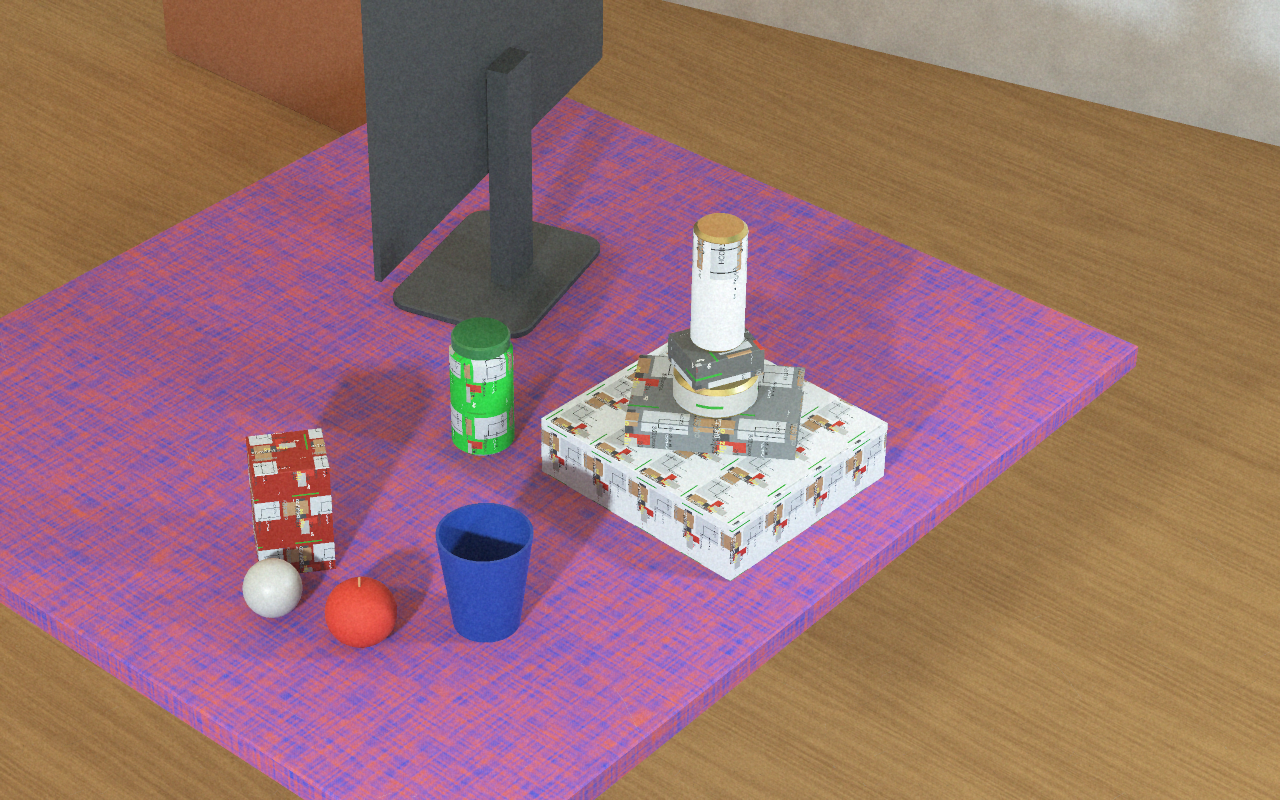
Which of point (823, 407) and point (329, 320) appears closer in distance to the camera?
point (823, 407)

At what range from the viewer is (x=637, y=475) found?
9.217 ft

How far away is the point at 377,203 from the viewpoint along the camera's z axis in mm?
2877

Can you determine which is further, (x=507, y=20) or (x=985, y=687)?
(x=985, y=687)

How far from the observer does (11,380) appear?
3.04m

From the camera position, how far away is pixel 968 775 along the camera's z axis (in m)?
3.67

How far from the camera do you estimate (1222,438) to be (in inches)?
168.41

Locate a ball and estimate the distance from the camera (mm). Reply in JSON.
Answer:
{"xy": [272, 587], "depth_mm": 2690}

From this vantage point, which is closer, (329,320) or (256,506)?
(256,506)

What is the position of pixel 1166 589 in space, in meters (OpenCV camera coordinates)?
(0.736, 0.265, 3.984)

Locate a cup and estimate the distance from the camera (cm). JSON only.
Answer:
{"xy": [485, 568], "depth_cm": 263.1}

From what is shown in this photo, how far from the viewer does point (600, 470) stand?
284.9 centimetres

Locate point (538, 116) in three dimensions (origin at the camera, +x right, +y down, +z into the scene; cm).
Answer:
(-11.4, -31.8, 319.7)

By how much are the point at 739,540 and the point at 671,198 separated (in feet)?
2.33

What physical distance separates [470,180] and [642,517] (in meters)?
0.47

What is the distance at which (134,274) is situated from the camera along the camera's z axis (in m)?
3.21

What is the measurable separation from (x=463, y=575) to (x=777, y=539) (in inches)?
13.58

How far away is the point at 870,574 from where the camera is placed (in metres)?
2.83

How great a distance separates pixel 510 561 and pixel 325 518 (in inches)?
8.59
